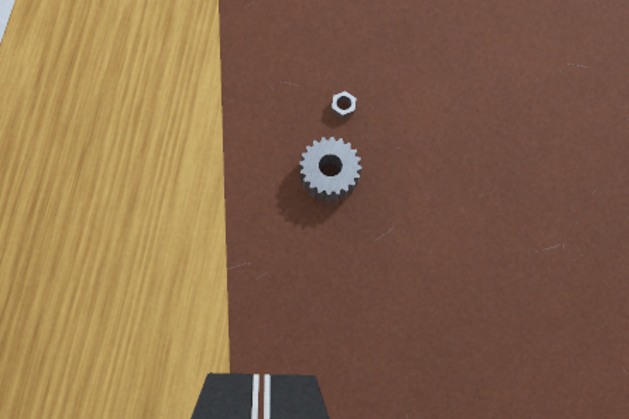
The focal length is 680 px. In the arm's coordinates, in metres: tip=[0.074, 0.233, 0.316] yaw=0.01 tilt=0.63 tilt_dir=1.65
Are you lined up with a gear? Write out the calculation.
Gear: at (334, 157)
Spot straight below the gripper: (284, 403)
Error right in the image ≈ 0.026 m
Error up in the image ≈ 0.127 m
Image right, in the arm's axes = (cos(yaw), sin(yaw)) = (cos(0.01), sin(0.01)) = (1.000, 0.010)
Image up, in the arm's axes = (-sin(yaw), cos(yaw)) = (-0.010, 1.000)
Move = error right × image right + error up × image up = 0.026 × (1.000, 0.010) + 0.127 × (-0.010, 1.000) = (0.025, 0.127) m
Target = tip + move = (0.074, 0.233) + (0.025, 0.127) = (0.099, 0.360) m
Length of the move = √(0.025² + 0.127²) = 0.129 m
Lined up (within 0.02 m)? 0.129 ≥ 0.02, so no
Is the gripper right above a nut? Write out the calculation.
Nut: at (347, 99)
Spot straight below the gripper: (284, 403)
Error right in the image ≈ 0.035 m
Error up in the image ≈ 0.165 m
Image right, in the arm's axes = (cos(yaw), sin(yaw)) = (cos(0.01), sin(0.01)) = (1.000, 0.010)
Image up, in the arm's axes = (-sin(yaw), cos(yaw)) = (-0.010, 1.000)
Move = error right × image right + error up × image up = 0.035 × (1.000, 0.010) + 0.165 × (-0.010, 1.000) = (0.033, 0.165) m
Target = tip + move = (0.074, 0.233) + (0.033, 0.165) = (0.107, 0.398) m
Length of the move = √(0.033² + 0.165²) = 0.168 m
Lined up (within 0.02 m)? 0.168 ≥ 0.02, so no
